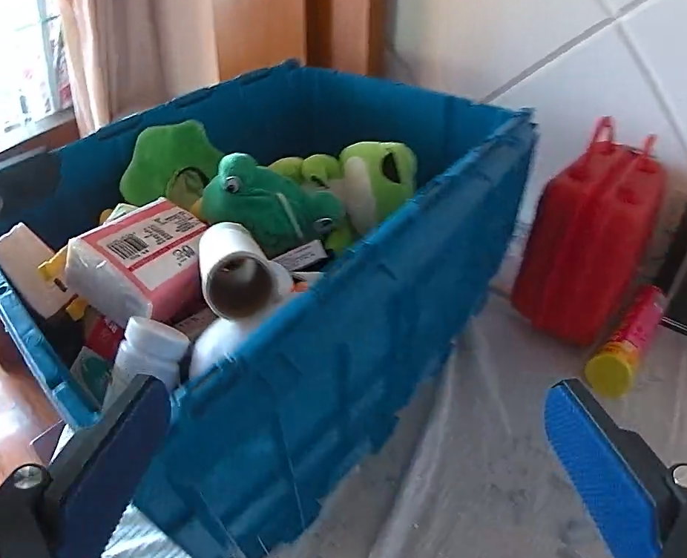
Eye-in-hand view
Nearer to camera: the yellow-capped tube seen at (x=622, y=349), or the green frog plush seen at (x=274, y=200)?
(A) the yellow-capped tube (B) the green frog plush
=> B
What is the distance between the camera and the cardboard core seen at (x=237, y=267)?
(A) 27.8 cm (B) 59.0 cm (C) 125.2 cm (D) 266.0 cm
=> A
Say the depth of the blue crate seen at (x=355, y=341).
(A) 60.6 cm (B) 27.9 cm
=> B
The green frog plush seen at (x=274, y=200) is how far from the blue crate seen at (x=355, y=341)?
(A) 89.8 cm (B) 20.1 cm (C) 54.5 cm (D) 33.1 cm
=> B
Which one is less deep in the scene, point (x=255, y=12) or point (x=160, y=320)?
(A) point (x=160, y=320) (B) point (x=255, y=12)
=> A
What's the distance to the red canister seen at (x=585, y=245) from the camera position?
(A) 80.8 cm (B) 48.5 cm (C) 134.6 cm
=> B
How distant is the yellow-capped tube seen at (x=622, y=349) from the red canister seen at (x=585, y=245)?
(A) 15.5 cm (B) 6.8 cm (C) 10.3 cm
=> A
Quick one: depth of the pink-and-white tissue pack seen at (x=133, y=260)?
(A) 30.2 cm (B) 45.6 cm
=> A
